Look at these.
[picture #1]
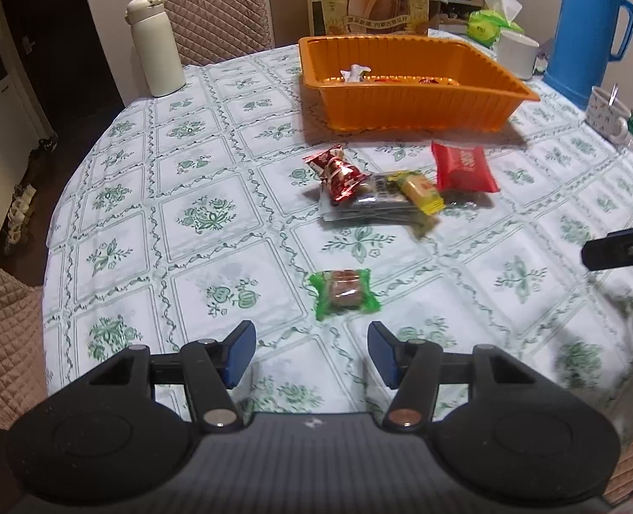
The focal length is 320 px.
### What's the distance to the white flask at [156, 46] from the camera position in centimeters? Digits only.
37.8

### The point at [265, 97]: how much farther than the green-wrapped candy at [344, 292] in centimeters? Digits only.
19.6

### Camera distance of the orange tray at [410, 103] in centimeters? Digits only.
29.4

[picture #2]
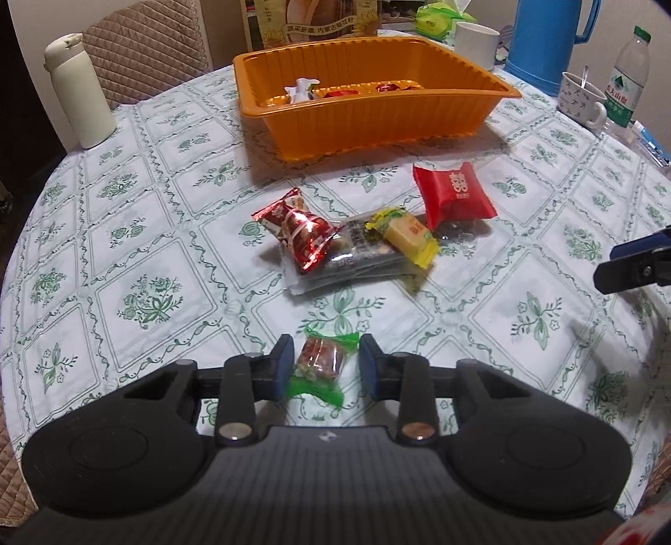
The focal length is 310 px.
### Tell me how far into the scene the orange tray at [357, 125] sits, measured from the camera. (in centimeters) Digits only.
25.3

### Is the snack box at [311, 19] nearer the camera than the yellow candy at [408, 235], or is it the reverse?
yellow candy

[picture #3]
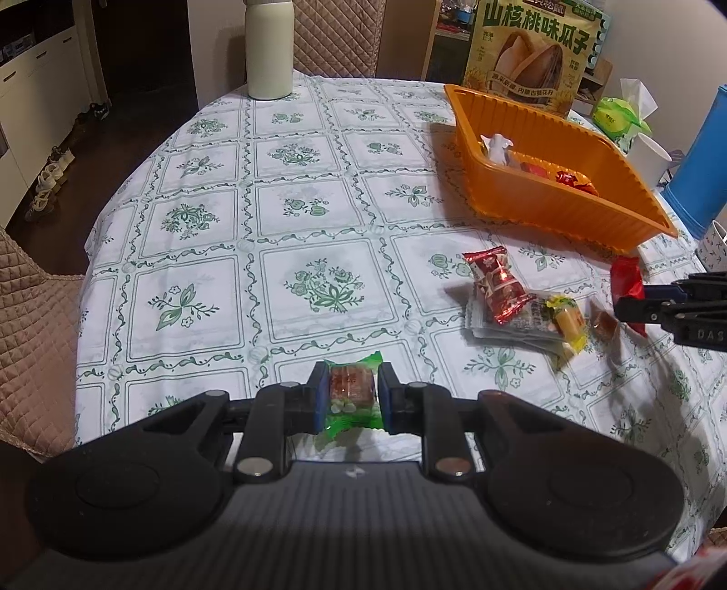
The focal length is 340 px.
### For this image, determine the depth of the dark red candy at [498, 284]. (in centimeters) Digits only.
20.8

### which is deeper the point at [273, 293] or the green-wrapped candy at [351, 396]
point at [273, 293]

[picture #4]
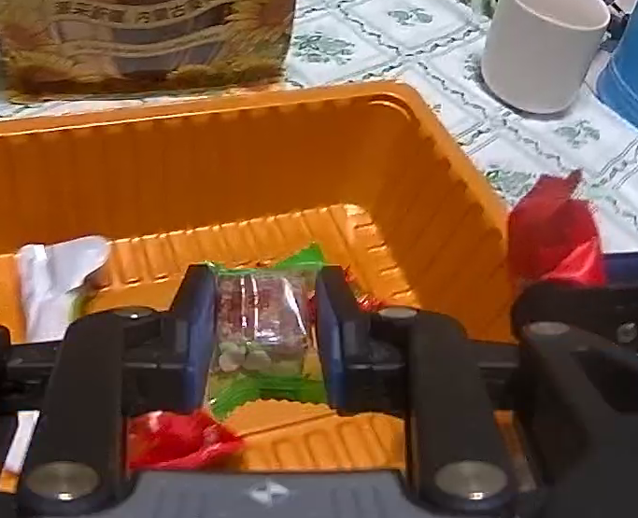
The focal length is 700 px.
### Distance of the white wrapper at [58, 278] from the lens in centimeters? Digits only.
29.9

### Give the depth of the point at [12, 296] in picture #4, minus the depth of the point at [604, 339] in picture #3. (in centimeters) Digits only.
8.6

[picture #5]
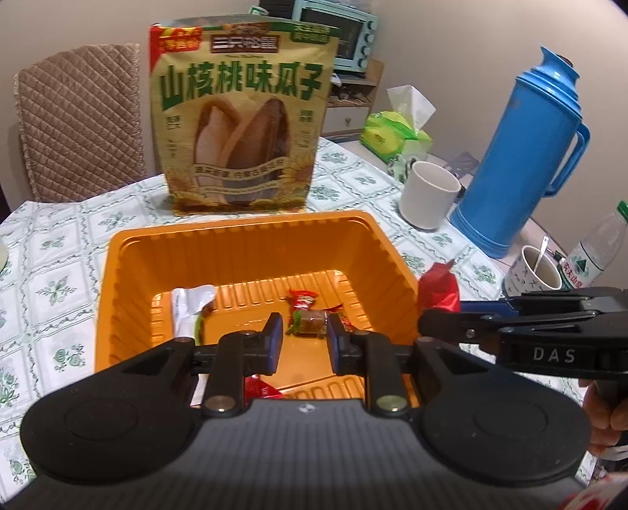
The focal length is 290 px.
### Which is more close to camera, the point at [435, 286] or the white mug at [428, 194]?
point at [435, 286]

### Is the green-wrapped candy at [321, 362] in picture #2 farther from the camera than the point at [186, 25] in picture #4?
no

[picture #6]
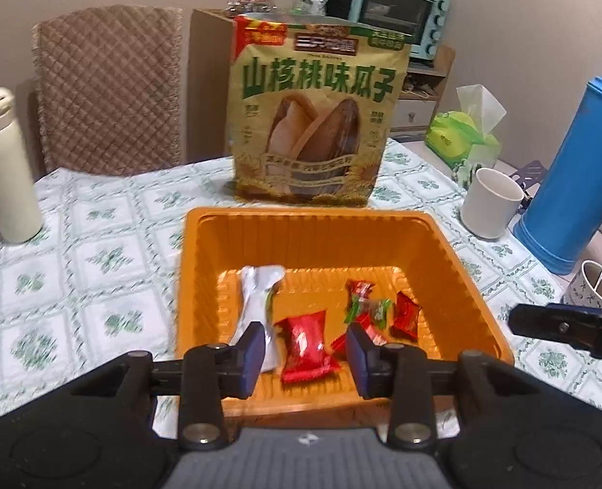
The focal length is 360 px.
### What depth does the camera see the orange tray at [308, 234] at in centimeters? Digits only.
38.3

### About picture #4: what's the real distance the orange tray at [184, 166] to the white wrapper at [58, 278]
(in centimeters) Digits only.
8.9

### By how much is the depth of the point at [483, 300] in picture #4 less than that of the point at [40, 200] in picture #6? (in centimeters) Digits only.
9.2

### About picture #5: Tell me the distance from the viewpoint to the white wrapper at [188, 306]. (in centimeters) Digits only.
24.3

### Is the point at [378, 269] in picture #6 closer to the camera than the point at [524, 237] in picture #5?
yes

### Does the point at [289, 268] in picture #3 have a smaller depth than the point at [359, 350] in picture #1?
no

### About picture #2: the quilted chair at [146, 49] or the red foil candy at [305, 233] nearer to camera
red foil candy

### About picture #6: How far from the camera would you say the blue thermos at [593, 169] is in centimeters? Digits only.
38.1

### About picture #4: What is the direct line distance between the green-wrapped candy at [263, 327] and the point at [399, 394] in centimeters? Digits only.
4.9

